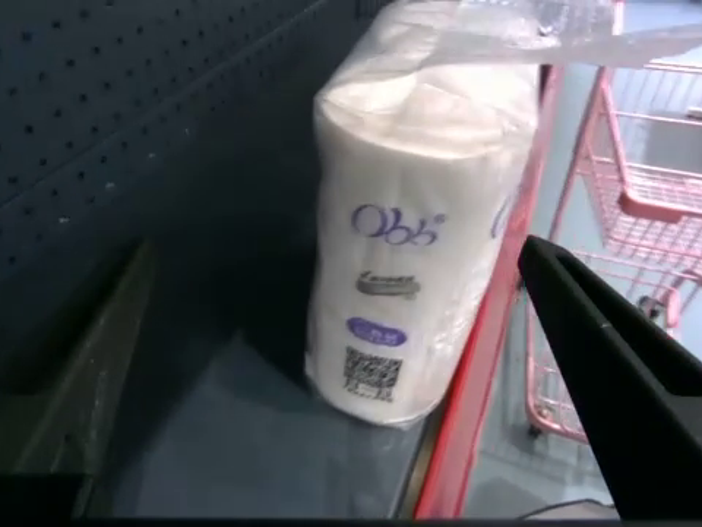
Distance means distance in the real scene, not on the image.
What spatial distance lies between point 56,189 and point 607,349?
1.215 feet

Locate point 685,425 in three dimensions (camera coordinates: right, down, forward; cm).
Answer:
(5.1, 2.5, 7.8)

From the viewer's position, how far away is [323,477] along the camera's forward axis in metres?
0.22

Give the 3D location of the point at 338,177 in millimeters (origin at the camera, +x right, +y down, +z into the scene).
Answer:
(-4, -26, 149)

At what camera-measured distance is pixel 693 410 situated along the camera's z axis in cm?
8.1

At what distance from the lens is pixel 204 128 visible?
48.8 cm

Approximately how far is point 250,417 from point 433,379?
0.10 metres

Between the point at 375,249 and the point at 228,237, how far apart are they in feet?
0.72

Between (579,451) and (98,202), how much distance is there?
1175 mm

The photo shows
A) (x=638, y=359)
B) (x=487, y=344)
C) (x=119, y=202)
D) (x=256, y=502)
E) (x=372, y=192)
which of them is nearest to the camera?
(x=638, y=359)

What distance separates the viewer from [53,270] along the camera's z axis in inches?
12.60

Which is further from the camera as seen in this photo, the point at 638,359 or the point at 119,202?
the point at 119,202

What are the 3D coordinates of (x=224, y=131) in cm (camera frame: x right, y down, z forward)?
(-12.7, -13.2, 46.7)

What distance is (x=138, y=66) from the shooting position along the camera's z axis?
39.3 centimetres

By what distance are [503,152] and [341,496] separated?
6.52 inches

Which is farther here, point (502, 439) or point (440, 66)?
point (502, 439)

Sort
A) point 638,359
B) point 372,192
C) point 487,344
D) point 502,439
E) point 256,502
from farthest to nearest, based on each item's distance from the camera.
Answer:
1. point 502,439
2. point 487,344
3. point 256,502
4. point 372,192
5. point 638,359

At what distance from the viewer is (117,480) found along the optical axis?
0.720 feet

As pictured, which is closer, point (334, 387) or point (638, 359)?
point (638, 359)

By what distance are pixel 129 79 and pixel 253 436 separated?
315 millimetres

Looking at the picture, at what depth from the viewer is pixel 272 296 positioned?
313 millimetres

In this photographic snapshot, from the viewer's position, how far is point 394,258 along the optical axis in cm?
16.0

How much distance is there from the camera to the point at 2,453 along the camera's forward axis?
0.06 meters
